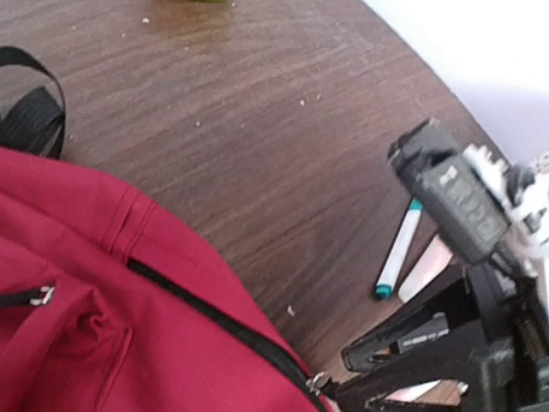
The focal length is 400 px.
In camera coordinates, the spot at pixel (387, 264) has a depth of 31 centimeters.
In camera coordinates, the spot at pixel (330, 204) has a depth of 33 centimeters.
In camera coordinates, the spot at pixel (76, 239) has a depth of 21 centimeters.
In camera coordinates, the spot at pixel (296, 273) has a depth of 29 centimeters.
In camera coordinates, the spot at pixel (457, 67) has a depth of 53 centimeters.
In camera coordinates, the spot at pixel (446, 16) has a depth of 51 centimeters.
